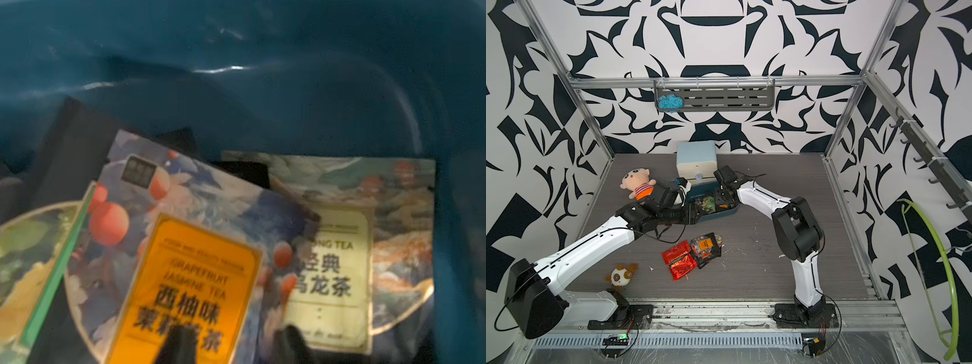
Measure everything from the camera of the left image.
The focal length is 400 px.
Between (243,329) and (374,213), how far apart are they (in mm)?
58

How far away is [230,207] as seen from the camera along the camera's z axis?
125mm

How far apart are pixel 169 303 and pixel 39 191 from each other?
52mm

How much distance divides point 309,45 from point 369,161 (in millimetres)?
46

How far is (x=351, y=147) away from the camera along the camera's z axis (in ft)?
0.50

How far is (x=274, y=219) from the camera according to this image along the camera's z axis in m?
0.13

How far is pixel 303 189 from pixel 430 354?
0.217ft

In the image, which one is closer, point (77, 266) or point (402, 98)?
point (77, 266)

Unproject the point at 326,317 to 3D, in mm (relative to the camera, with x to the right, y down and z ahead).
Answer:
(29, 42, 144)

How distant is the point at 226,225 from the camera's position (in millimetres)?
125

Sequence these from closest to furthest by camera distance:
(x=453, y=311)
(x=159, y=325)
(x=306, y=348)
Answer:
(x=306, y=348) < (x=159, y=325) < (x=453, y=311)

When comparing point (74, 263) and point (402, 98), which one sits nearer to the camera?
point (74, 263)

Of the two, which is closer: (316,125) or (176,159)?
(176,159)

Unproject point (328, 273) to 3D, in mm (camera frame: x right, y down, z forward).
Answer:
(30, 28, 144)

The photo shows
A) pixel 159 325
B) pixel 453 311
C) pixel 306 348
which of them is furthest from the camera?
pixel 453 311

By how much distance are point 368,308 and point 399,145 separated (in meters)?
0.06

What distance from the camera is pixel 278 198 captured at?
130mm

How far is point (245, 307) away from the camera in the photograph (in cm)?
12.5

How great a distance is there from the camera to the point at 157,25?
12.5 cm

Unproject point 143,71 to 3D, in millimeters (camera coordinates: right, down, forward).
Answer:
(-41, -43, 160)

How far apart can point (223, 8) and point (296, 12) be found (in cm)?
2.3

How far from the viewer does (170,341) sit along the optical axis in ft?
0.30

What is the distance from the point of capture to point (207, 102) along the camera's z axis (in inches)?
6.30
